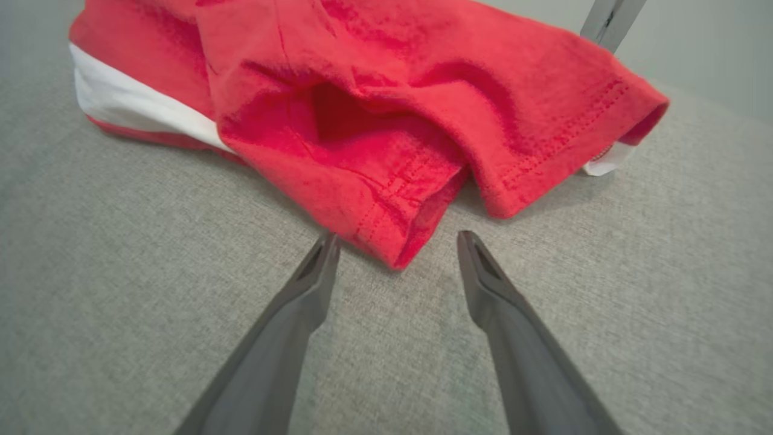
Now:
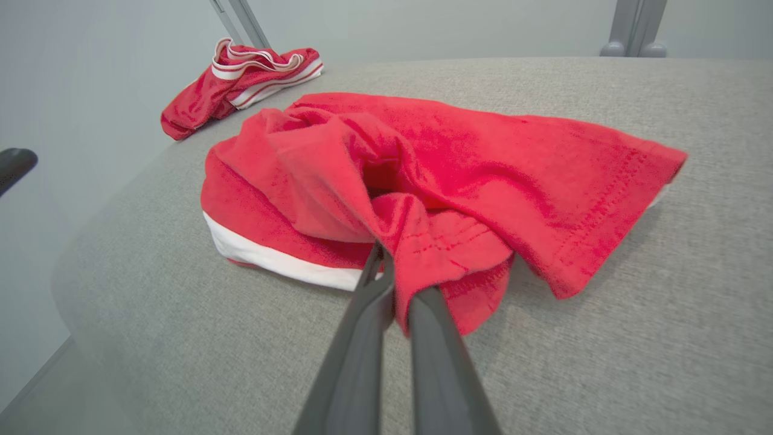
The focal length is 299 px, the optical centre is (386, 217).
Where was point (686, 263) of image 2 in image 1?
[639, 229]
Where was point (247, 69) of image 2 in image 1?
out of view
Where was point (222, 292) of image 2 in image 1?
[67, 167]
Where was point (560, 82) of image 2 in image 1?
hidden
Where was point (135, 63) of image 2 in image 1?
out of view
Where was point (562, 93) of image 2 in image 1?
hidden
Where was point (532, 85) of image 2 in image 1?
hidden
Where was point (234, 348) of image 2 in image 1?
[64, 240]
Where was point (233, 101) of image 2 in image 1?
out of view
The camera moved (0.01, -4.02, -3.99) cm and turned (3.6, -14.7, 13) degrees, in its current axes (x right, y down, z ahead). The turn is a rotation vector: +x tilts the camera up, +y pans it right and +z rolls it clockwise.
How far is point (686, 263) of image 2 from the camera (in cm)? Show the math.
Match in image 1: (639, 229)
Lens distortion: too large to triangulate
Depth by eye ≈ 14.5 cm
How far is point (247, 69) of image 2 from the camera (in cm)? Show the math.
Match in image 1: out of view, so can't triangulate
Depth by eye ≈ 42.4 cm
